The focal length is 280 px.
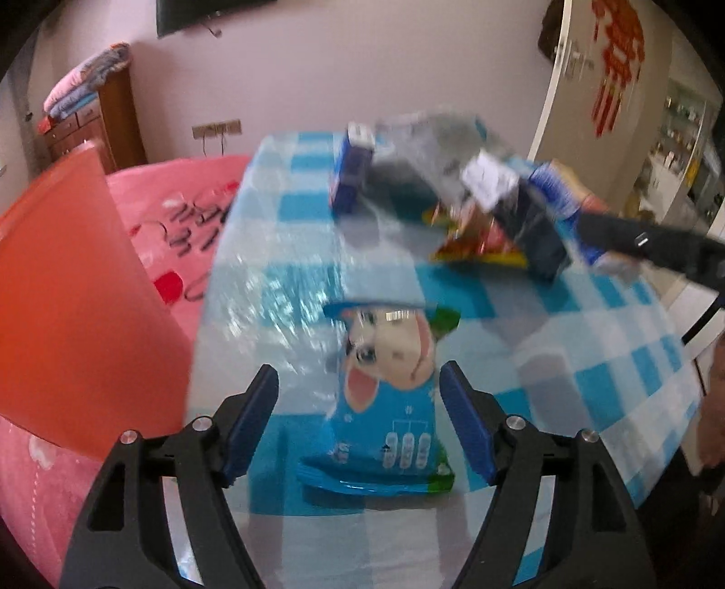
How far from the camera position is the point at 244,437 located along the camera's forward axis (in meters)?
0.074

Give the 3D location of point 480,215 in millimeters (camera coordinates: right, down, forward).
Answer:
(90, -60, 187)

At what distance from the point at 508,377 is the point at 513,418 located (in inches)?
3.90

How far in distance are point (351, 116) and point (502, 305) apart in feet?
4.575

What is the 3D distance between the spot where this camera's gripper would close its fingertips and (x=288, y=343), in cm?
5.1

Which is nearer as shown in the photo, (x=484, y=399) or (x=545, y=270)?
(x=484, y=399)

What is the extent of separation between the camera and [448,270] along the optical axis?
0.214m

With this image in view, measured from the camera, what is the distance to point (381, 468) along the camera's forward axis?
101 millimetres

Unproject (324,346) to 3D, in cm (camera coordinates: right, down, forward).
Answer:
(-2.0, 2.9, 16.1)

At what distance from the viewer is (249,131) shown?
4.204 ft

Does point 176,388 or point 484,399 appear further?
point 176,388

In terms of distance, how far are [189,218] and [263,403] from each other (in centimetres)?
46.1

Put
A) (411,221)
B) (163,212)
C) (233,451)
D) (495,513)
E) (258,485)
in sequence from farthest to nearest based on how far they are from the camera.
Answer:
(163,212)
(411,221)
(258,485)
(233,451)
(495,513)

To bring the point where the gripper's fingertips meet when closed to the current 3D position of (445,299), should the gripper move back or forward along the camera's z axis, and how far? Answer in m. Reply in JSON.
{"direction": "forward", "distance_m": 0.063}

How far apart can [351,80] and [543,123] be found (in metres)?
0.911

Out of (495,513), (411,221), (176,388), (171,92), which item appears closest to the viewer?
(495,513)

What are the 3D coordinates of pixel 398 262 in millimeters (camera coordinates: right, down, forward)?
(31, -27, 214)

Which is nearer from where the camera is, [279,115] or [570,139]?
[570,139]

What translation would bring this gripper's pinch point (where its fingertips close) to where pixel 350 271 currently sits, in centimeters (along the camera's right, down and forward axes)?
(-0.5, -5.3, 7.2)

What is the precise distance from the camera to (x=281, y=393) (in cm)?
14.0

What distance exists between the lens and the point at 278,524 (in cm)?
9.4

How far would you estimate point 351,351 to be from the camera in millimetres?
123

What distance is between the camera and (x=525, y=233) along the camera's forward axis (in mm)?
166

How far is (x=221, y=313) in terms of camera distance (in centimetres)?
16.7

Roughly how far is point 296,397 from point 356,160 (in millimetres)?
177

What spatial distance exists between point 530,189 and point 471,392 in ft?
0.438

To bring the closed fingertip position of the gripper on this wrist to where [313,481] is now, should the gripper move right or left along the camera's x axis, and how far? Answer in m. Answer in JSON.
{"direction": "left", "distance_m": 0.019}
